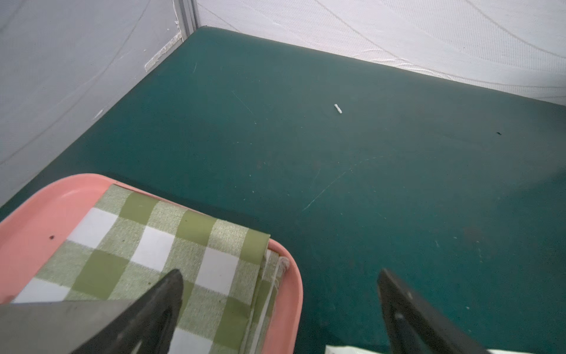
The lateral shift required before the jaws line up with the pink tray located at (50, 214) is 18.7cm to the left.
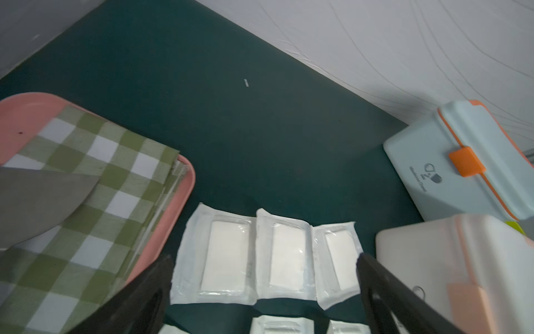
The lateral shift required before the jaws line up with the pink tray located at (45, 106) is 26.4cm to the left.
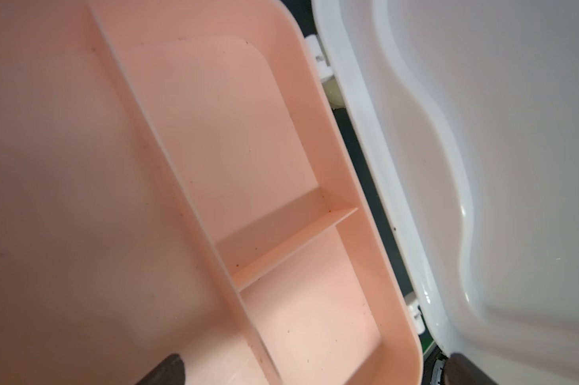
The lateral shift required before the jaws line up with the pink tray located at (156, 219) is 6.4cm to the left.
